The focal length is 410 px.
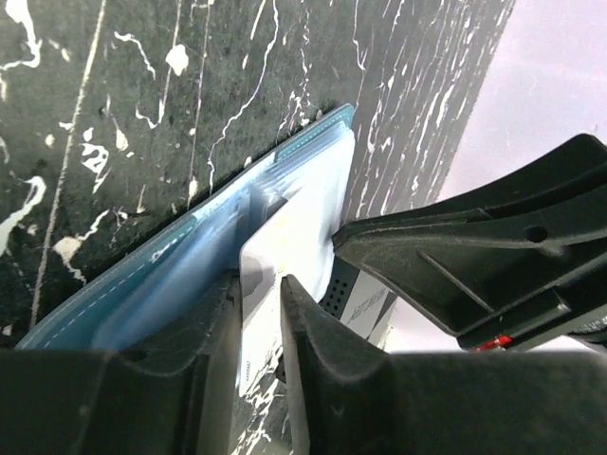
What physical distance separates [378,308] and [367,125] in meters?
0.202

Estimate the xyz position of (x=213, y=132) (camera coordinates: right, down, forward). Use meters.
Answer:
(-0.025, -0.027, 0.114)

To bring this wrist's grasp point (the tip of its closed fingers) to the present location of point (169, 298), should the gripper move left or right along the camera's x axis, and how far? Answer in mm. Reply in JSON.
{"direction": "left", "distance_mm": 22}

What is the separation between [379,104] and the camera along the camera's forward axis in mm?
235

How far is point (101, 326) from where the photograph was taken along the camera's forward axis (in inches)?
3.83

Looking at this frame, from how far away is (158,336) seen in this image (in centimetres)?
8.5

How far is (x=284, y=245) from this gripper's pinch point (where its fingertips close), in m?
0.019

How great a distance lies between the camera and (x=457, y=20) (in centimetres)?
32.0

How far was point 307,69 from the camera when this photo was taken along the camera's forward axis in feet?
0.482

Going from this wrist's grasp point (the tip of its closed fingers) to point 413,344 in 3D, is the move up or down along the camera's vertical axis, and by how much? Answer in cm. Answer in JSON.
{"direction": "down", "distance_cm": 21.0}

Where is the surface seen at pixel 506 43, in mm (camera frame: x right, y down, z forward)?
(282, -257, 597)

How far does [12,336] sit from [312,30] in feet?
0.409

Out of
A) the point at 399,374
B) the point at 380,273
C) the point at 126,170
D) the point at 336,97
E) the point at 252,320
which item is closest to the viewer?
the point at 399,374

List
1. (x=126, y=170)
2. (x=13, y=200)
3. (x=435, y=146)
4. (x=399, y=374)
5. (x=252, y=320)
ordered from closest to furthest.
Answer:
(x=399, y=374), (x=13, y=200), (x=126, y=170), (x=252, y=320), (x=435, y=146)

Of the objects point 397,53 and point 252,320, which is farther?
point 397,53

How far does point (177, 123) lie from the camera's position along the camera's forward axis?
0.328ft

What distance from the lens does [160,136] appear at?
9.7 cm

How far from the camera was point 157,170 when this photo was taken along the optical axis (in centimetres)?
10.0

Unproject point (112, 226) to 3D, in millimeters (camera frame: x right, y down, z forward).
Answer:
(-45, 0, 93)

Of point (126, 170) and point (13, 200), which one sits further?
point (126, 170)

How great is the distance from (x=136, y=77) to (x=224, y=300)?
6.0 centimetres

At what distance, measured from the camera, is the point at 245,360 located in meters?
0.163

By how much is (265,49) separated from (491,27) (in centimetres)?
45.1

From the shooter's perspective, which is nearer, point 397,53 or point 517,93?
point 397,53

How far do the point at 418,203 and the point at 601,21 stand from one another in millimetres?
329

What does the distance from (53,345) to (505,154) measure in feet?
2.198

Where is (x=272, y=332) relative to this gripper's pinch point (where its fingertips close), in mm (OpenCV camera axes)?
(2, 28, 35)
